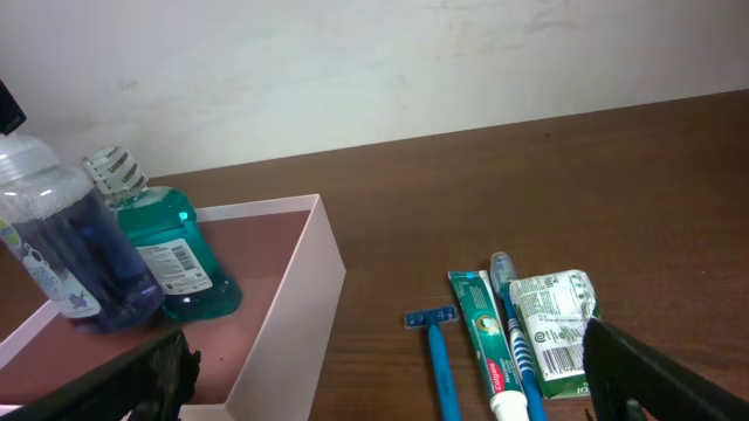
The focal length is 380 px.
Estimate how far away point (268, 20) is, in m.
0.550
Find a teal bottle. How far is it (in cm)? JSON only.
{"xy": [155, 211], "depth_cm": 29.2}
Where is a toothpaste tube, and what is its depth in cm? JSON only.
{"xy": [472, 287], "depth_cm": 31.0}
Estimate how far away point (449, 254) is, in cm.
36.9
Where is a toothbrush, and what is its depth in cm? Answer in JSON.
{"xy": [503, 269], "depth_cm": 30.7}
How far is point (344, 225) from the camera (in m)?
0.453
